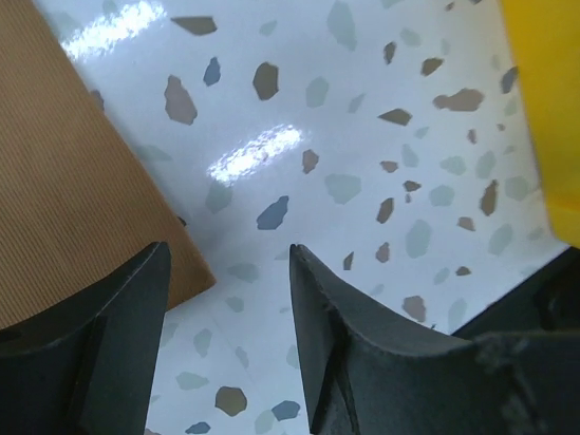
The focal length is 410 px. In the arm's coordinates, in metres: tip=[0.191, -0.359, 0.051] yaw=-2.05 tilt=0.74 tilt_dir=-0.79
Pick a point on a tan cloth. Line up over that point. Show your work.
Tan cloth: pixel (31, 200)
Where the gripper would land: (208, 226)
Gap right in the image ≈ -0.071 m
Gap up in the image ≈ 0.016 m
Image right, in the arm's axes = (cos(yaw), sin(yaw)) = (cos(-2.05), sin(-2.05)) = (-0.461, -0.887)
Image up, in the arm's axes = (-sin(yaw), cos(yaw)) = (0.887, -0.461)
Move = gap right * image right + gap up * image up = -0.071 * (-0.461, -0.887) + 0.016 * (0.887, -0.461) = (0.047, 0.056) m
Goal = tip + move = (0.191, -0.359) + (0.047, 0.056) = (0.238, -0.303) m
Length of the move = sqrt(0.047^2 + 0.056^2) = 0.073 m
Already lined up (within 0.02 m)? 0.073 >= 0.02, so no
